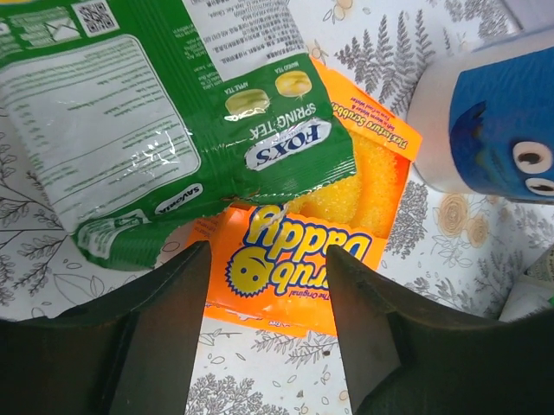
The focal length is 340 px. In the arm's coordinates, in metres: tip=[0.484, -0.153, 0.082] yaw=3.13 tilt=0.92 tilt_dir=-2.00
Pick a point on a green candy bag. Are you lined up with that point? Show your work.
Green candy bag: at (157, 112)
Going straight down, the gripper lands at: (250, 245)
Gap right in the picture ≈ -0.046 m
Gap up in the picture ≈ 0.055 m
Picture right, in the arm's axes = (cos(yaw), sin(yaw)) = (cos(3.13), sin(3.13)) = (-1.000, 0.012)
Picture up, in the arm's axes = (-sin(yaw), cos(yaw)) = (-0.012, -1.000)
Move = gap right × picture right + gap up × picture up = -0.046 × (-1.000, 0.012) + 0.055 × (-0.012, -1.000) = (0.045, -0.056) m
New position = tip + move = (0.484, -0.153) + (0.045, -0.056) = (0.529, -0.209) m
Length of the move = √(0.045² + (-0.056)²) = 0.072 m
Lined up (within 0.02 m)? 0.072 ≥ 0.02, so no
